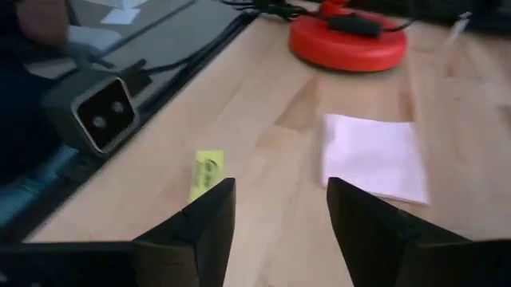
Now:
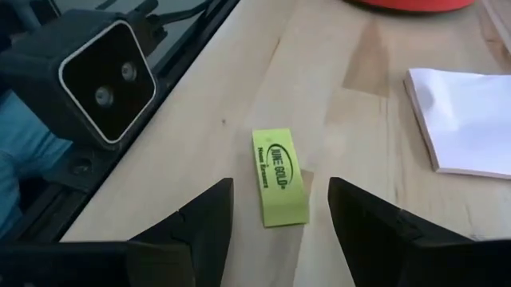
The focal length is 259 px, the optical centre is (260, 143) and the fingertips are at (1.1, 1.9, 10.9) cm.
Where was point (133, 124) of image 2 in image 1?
[119, 141]
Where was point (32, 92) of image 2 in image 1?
[56, 117]
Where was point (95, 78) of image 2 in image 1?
[94, 110]
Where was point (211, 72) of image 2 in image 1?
[182, 108]
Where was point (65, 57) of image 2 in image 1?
[79, 98]
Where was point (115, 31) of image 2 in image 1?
[111, 83]
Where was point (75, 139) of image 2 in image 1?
[80, 149]
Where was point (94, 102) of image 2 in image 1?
[92, 125]
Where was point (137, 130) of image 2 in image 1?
[120, 145]
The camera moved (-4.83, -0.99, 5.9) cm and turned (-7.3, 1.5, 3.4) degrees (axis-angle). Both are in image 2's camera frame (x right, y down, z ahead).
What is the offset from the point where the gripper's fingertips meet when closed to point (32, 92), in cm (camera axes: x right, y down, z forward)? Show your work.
In image 1: (56, 117)
Lens distortion: small
Without the rotation = (56, 117) rotated by (7.3, -1.5, -3.4) degrees = (39, 95)
Shift in x = 39 − 32 = 7 px, too small to triangulate
Depth ≈ 9.2 cm
Right of the camera ≈ -8.3 cm
Down from the camera ≈ -1.9 cm
Offset = (right, down, depth) − fingertips = (-8.3, -1.9, 9.2) − (1.1, 1.9, 10.9) = (-9.4, -3.8, -1.7) cm
Between the fingers? no
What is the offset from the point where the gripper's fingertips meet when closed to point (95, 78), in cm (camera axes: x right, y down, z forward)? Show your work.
In image 1: (94, 110)
Lens distortion: small, but the parallax is too slight for a reliable depth
Depth ≈ 10.3 cm
Right of the camera = (x − centre x) × depth / focal length = (95 − 260) × 10.3 / 259 = -6.6 cm
Down from the camera = (y − centre y) × depth / focal length = (78 − 143) × 10.3 / 259 = -2.6 cm
Offset = (right, down, depth) − fingertips = (-6.6, -2.6, 10.3) − (1.1, 1.9, 10.9) = (-7.7, -4.5, -0.6) cm
Between the fingers? no
